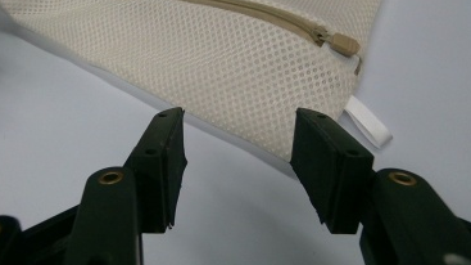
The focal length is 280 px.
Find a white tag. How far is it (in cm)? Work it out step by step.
Position in the image: (367, 122)
Endpoints: (347, 101), (386, 143)
Span in pixels = sqrt((386 - 347)**2 + (143 - 101)**2) = 57 px
Physical span ~ 3.1 cm
Depth = focal length * physical span / span in pixels = 280 * 3.1 / 57 = 15.2 cm
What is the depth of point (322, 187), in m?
0.078
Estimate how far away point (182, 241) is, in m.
0.146
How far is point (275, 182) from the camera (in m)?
0.155
